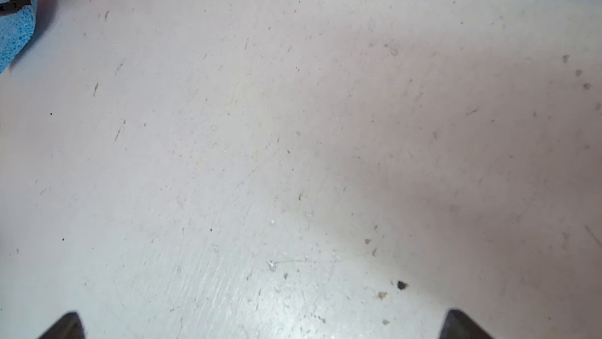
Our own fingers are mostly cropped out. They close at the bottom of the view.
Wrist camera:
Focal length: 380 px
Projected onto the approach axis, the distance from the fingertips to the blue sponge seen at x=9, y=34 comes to 354 mm.
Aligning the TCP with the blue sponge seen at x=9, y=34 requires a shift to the left.
